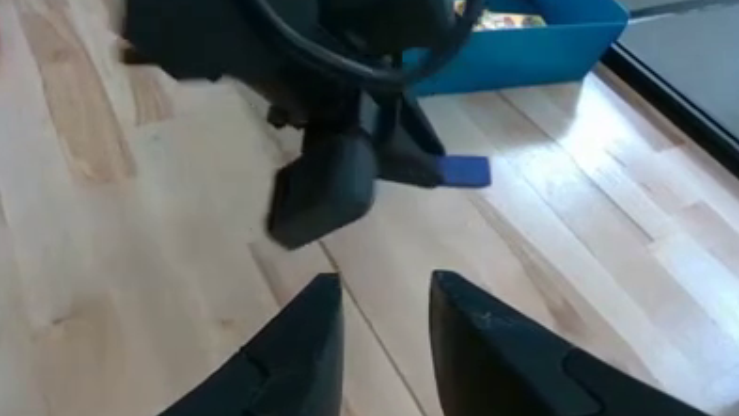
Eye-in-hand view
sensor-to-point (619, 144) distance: 52.8 centimeters.
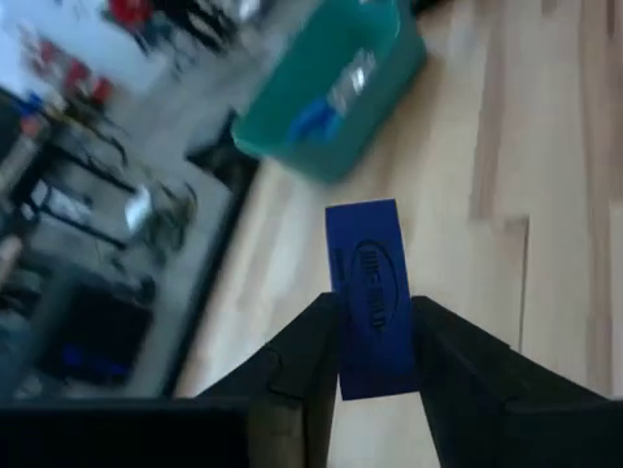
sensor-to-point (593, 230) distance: 22.4 centimeters.
